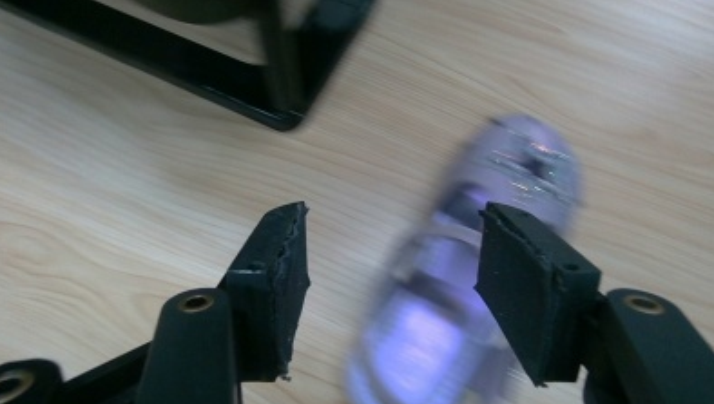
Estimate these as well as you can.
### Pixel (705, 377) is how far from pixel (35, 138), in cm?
roughly 30.9 cm

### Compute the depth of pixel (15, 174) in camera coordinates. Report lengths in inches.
roughly 9.0 in

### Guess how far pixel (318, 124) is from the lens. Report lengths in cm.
roughly 24.5 cm

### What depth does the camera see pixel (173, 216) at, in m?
roughly 0.221 m

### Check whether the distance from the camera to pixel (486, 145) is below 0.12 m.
no

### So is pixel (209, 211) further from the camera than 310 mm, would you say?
no

